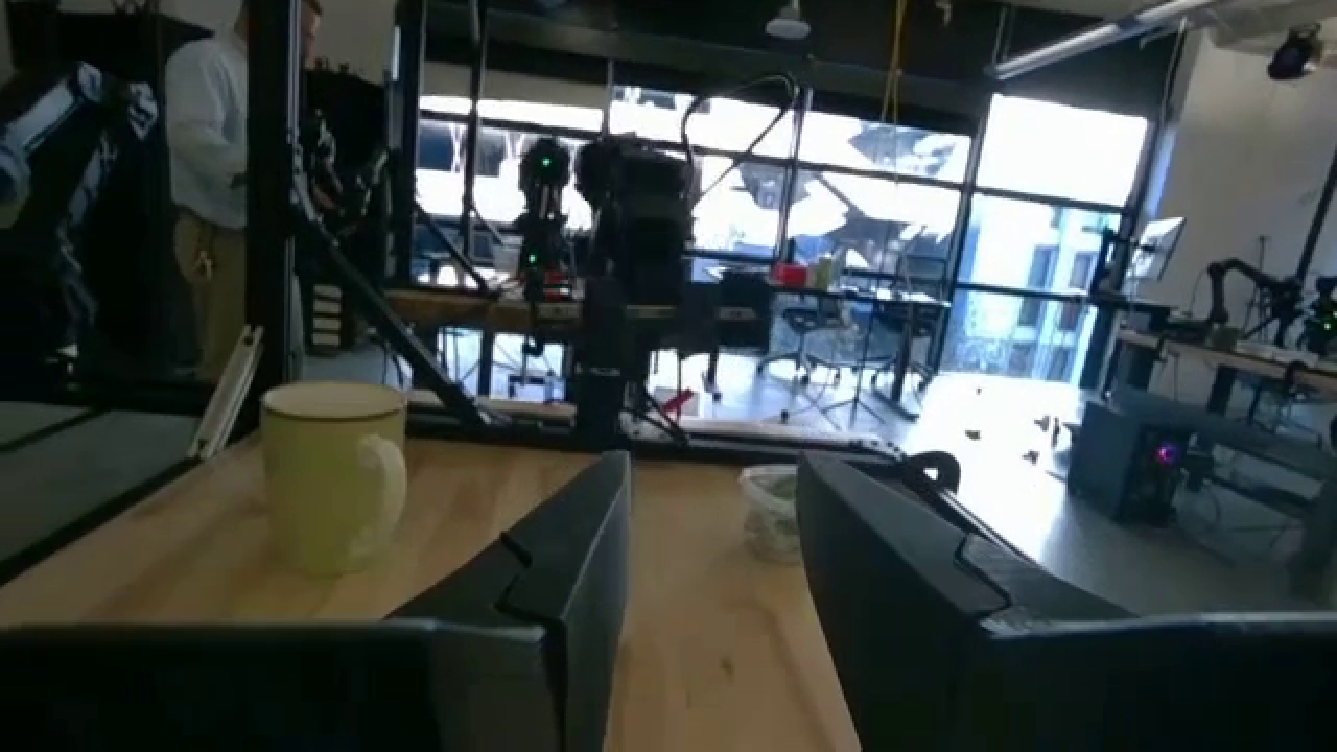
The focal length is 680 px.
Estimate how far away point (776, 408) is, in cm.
374.0
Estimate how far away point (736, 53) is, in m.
4.112
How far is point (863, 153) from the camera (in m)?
4.457
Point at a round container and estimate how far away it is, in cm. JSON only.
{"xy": [767, 481], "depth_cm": 59.5}
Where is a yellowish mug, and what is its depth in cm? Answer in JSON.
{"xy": [331, 420], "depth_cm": 43.7}
